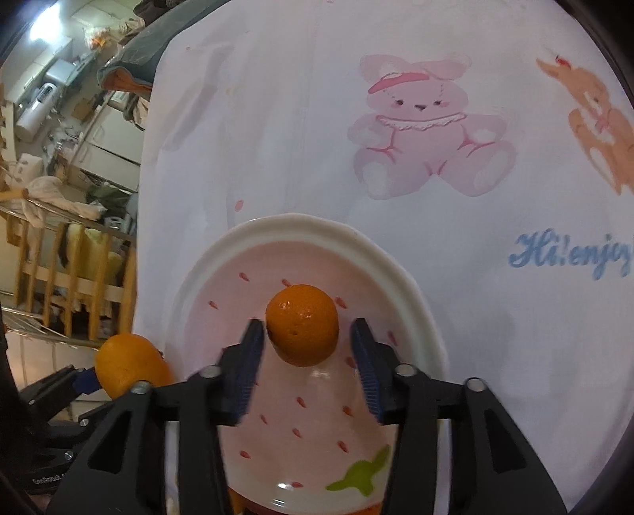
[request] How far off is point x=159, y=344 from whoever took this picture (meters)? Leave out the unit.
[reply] 0.197
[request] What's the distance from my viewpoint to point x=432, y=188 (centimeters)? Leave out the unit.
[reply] 12.1
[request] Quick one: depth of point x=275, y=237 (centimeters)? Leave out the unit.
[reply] 14.8
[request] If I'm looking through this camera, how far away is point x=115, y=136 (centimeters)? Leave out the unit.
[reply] 151.7
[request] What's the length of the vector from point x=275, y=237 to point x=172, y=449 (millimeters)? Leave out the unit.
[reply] 251
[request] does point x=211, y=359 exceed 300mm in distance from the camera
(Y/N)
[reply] N
